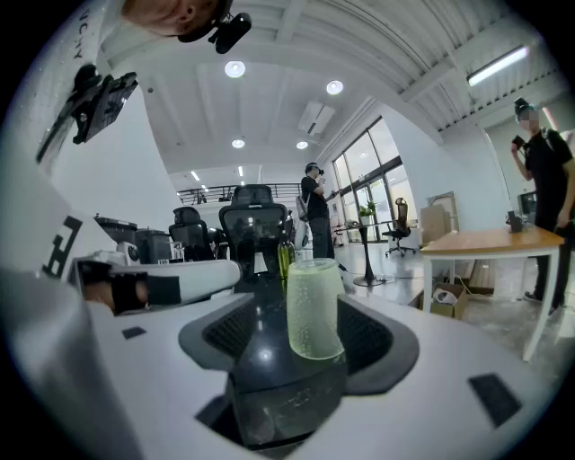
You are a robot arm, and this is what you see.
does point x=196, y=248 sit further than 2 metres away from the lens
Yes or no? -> No
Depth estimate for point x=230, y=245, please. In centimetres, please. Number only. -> 95.1
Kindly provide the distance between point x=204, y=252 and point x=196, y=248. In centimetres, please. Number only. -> 8.2
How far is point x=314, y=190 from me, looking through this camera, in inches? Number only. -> 68.6
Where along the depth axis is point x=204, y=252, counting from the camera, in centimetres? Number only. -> 109.2
